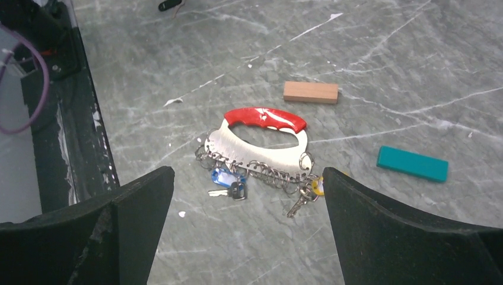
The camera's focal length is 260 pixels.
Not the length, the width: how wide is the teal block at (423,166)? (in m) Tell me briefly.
The estimated width of the teal block at (423,166) is 0.027 m.
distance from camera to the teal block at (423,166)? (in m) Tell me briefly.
The distance between the lens and the teal block at (423,166) is 0.305 m.
